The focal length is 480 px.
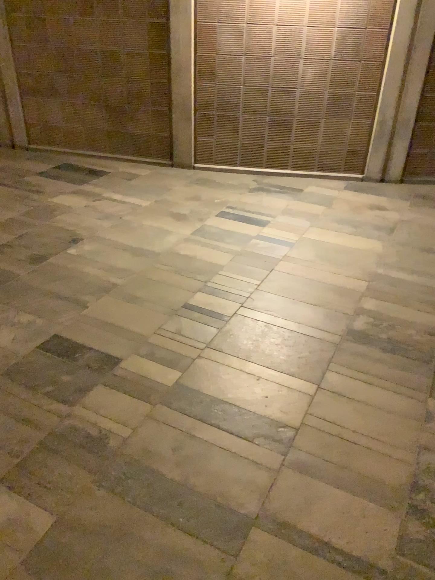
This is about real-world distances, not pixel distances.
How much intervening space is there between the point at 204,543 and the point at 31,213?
307 cm

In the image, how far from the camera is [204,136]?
4.79 metres

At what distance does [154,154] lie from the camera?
196 inches

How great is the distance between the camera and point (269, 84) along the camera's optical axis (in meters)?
4.43

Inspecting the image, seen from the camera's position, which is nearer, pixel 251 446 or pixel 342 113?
pixel 251 446

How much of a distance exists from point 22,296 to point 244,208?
200cm

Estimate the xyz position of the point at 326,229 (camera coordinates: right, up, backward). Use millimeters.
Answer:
(862, 431, -3785)

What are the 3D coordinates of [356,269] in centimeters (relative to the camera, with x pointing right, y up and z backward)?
(93, 9, -322)

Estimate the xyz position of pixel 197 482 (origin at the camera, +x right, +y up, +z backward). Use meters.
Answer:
(-0.07, -0.74, -1.79)

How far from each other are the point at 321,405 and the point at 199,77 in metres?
3.47

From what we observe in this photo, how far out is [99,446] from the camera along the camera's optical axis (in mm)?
1919

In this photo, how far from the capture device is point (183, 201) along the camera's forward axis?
164 inches

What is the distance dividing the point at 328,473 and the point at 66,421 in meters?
1.09

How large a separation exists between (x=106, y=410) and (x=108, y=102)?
3647 millimetres

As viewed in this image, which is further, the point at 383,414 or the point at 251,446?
the point at 383,414

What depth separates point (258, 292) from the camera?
295cm

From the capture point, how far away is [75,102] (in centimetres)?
489

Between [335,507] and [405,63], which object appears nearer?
[335,507]

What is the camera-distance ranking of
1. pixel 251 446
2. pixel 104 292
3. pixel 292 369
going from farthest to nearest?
pixel 104 292 → pixel 292 369 → pixel 251 446

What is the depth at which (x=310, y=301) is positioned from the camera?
2873 millimetres

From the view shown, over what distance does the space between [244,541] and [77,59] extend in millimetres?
4572

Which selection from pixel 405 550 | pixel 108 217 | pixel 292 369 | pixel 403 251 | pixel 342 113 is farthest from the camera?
pixel 342 113

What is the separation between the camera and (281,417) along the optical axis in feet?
6.84
